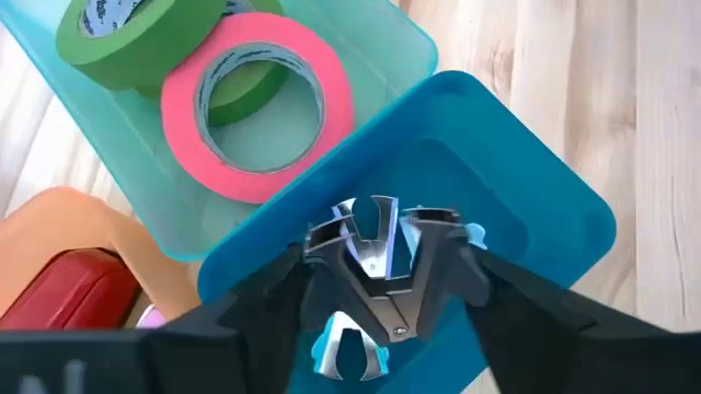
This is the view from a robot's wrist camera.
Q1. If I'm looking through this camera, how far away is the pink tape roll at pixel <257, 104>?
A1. 0.255 m

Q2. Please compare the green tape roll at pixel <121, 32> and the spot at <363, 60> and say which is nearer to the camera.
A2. The green tape roll at pixel <121, 32>

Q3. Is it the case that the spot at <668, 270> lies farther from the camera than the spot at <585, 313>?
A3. Yes

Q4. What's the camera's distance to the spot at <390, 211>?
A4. 0.216 m

